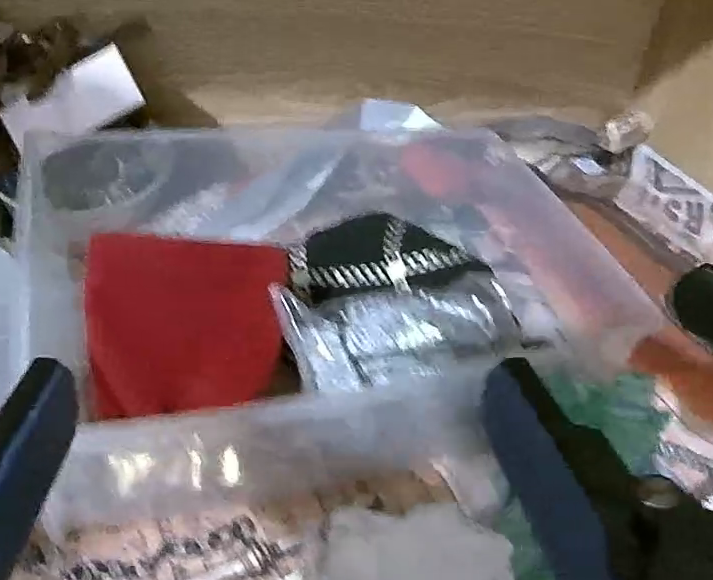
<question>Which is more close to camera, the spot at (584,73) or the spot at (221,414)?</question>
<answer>the spot at (221,414)</answer>
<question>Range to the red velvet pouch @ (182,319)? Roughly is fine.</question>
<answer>213 millimetres</answer>
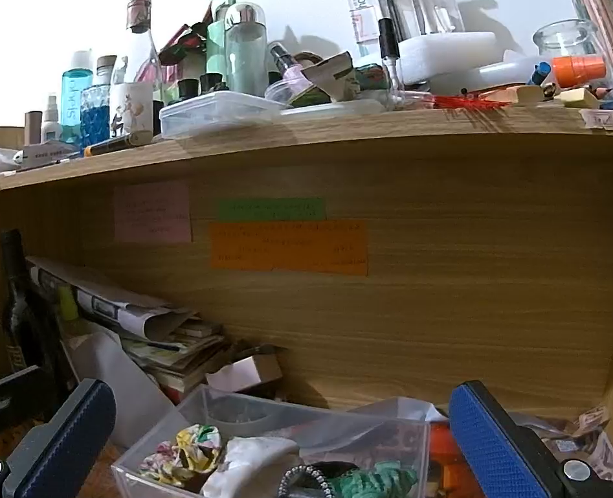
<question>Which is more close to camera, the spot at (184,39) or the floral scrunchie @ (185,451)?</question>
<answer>the floral scrunchie @ (185,451)</answer>
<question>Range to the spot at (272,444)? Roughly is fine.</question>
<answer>310 millimetres</answer>
